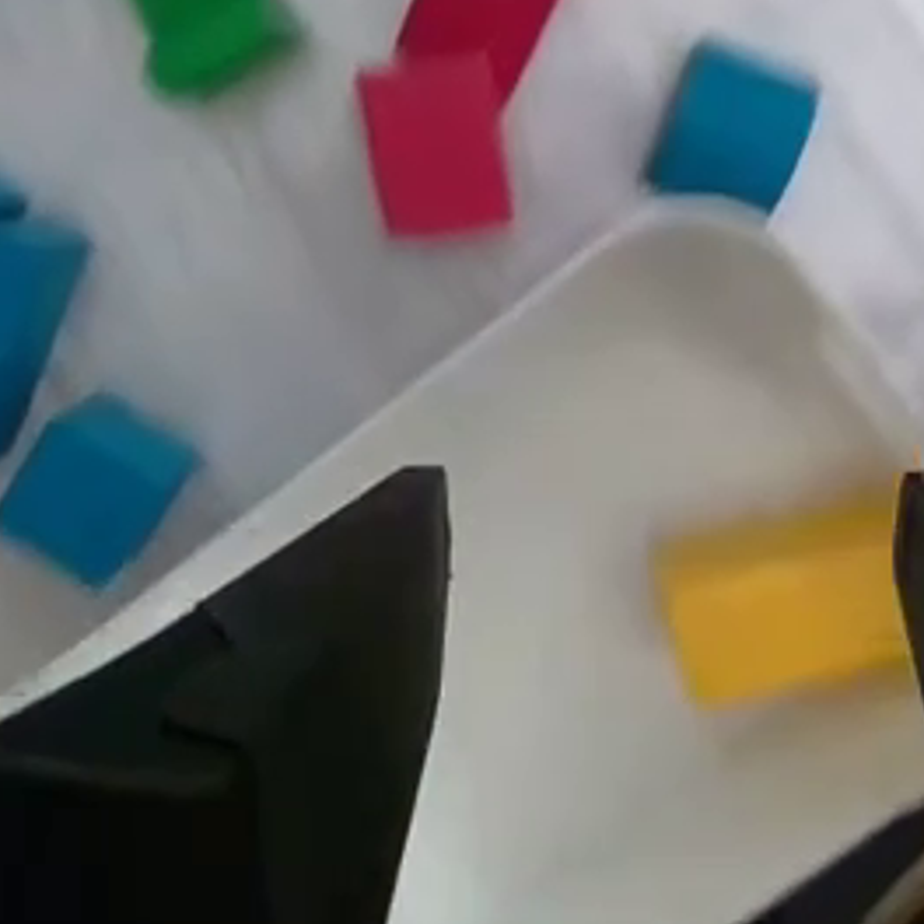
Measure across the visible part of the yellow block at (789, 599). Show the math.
Physical size ≈ 4.0 cm
Edge pixels: (772, 518), (809, 692)
Apparent size = sqrt((809 - 772)^2 + (692 - 518)^2) = 178 px
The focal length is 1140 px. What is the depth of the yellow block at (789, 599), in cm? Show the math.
Depth = focal length * physical size / apparent size = 1140 * 4.0 / 178 = 25.6 cm
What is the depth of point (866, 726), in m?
0.264
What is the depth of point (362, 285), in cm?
27.9
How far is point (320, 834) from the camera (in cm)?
6.8
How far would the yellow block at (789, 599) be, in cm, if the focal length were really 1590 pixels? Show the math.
Depth = focal length * physical size / apparent size = 1590 * 4.0 / 178 = 35.7 cm
